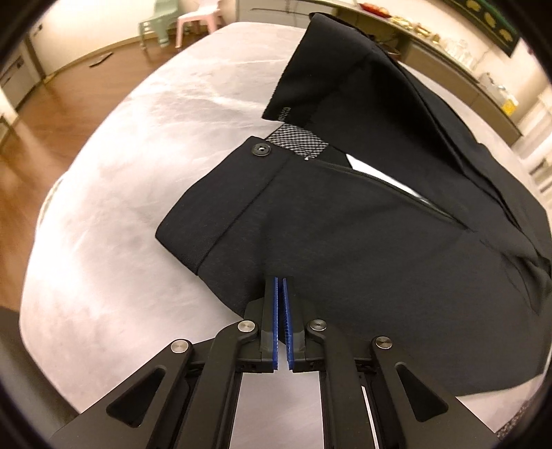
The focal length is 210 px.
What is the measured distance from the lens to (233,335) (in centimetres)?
6.8

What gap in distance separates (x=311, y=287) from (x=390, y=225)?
0.077 meters

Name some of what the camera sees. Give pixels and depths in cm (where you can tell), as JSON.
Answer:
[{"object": "grey table", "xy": [120, 172], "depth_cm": 16.3}, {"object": "wall sideboard", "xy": [431, 45]}, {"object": "black trousers", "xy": [362, 241], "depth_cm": 13.4}]

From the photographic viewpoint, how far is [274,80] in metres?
0.238

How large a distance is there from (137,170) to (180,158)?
44mm

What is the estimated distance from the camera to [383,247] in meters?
0.134

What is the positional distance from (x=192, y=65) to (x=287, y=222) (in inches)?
12.16

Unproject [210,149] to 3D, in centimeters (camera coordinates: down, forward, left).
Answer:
(-7.2, 18.1, 5.7)

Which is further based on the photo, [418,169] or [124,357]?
[418,169]

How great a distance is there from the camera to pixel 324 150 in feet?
0.544

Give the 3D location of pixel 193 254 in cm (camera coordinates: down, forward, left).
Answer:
(1.6, 12.7, 5.0)

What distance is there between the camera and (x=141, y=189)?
0.519 feet

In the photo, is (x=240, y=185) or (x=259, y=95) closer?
(x=240, y=185)

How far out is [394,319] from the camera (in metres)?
0.119

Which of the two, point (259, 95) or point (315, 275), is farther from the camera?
point (259, 95)

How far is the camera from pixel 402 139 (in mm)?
174

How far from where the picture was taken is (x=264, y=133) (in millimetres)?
192

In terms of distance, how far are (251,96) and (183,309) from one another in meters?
0.233
